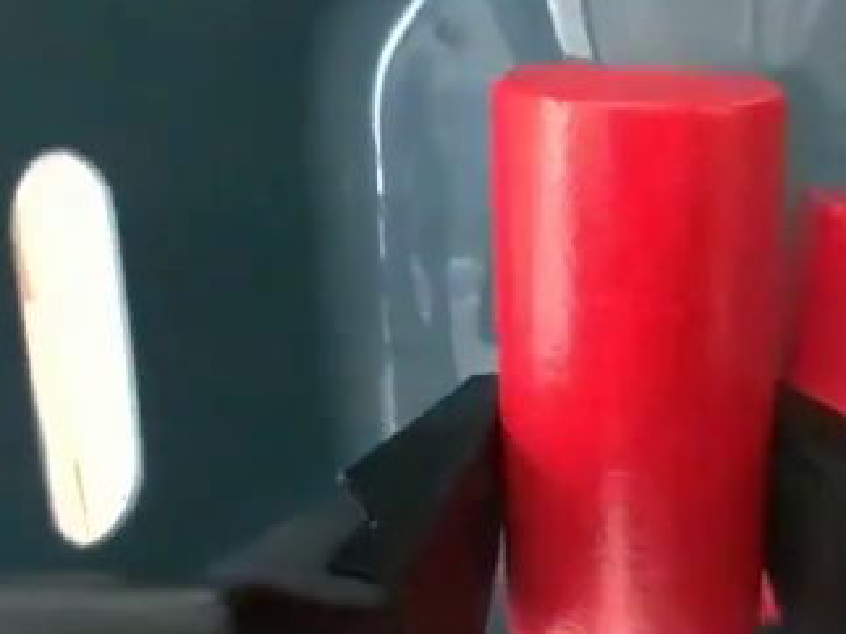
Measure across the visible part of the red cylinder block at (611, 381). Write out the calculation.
True size ~ 2.8 cm
Edges: (501, 381), (773, 381)
Apparent size = 773 - 501 = 272 px
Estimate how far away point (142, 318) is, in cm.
11.2
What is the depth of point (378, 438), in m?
0.162
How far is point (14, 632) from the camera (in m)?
0.035
